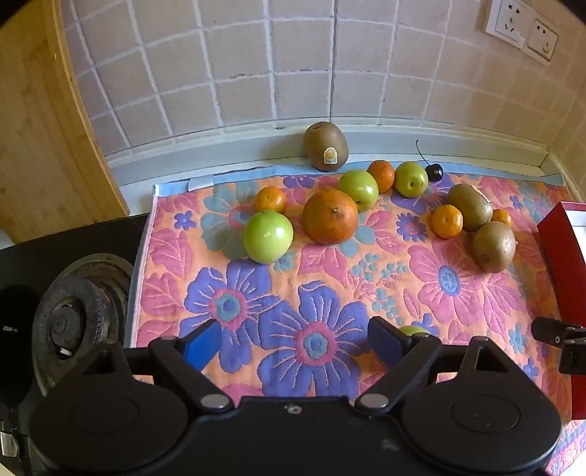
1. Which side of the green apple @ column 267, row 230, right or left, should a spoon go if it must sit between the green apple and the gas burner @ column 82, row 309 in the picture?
Left.
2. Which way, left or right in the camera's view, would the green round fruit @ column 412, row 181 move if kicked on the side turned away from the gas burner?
Left.
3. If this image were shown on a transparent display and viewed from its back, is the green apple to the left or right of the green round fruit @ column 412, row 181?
Right.
